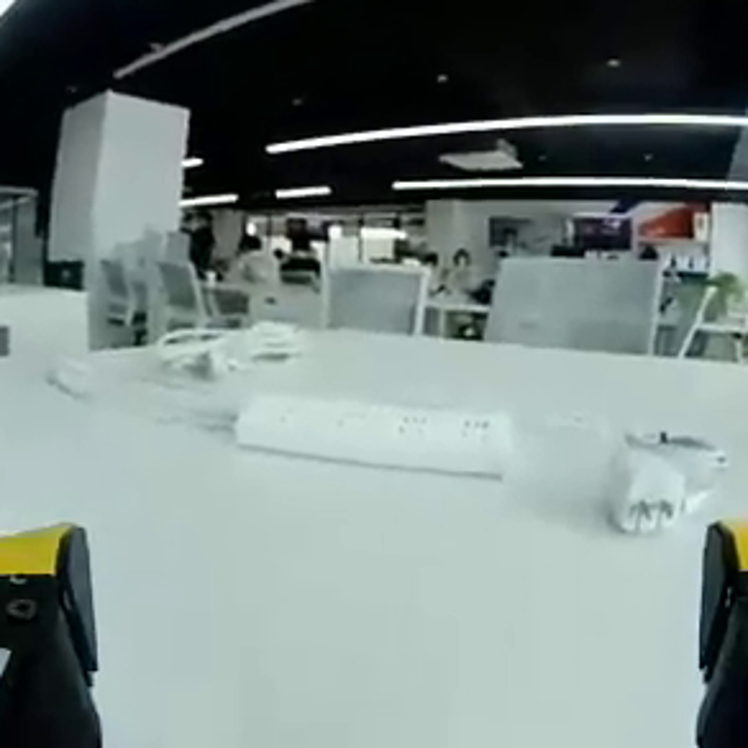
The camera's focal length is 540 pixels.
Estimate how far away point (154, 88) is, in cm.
467.0
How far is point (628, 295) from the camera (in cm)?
121.8
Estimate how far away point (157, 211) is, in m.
4.794
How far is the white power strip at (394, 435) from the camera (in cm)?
39.4
